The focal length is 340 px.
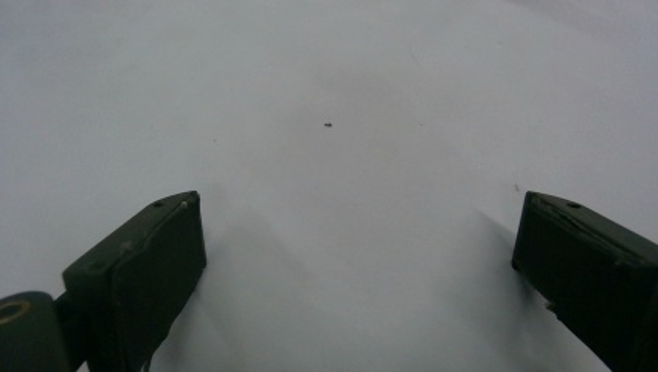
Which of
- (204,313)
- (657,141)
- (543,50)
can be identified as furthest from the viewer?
(543,50)

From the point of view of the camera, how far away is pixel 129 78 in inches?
5.15

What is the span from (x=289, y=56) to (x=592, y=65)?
0.120m

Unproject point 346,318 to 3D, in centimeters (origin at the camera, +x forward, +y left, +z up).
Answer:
(9.0, -0.5, -3.6)

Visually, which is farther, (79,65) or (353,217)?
(79,65)

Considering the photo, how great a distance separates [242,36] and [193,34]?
0.021 metres

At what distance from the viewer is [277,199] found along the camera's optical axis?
10.7 centimetres

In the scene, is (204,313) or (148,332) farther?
(204,313)

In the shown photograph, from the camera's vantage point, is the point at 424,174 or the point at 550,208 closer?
the point at 550,208

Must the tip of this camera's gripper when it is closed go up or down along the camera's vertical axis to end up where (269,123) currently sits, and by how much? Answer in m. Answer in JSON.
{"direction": "up", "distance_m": 0.029}

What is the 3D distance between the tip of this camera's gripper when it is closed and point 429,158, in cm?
2.9

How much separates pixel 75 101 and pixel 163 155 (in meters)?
0.046

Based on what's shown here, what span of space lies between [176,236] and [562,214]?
0.083 m

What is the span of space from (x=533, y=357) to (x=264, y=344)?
6.9 centimetres

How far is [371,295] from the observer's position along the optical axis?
0.093m

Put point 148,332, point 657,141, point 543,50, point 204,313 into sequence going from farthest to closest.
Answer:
point 543,50, point 657,141, point 204,313, point 148,332

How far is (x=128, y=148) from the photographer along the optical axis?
4.56 inches

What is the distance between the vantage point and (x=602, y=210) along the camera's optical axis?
0.341 ft

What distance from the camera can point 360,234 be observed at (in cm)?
10.1

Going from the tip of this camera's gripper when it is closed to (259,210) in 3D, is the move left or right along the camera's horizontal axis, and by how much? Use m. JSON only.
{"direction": "left", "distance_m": 0.030}

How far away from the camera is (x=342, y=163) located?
0.368ft

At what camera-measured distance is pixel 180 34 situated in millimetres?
142

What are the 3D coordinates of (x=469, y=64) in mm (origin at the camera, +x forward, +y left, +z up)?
(133, -56, 48)

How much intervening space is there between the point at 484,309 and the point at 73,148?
0.141 metres

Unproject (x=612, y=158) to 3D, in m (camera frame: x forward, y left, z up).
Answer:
(0.112, -0.095, 0.009)

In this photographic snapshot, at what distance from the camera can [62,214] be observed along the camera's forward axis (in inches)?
4.12

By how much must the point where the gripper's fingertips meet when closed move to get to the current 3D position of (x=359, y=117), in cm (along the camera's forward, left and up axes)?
(0.9, -0.2, 3.1)
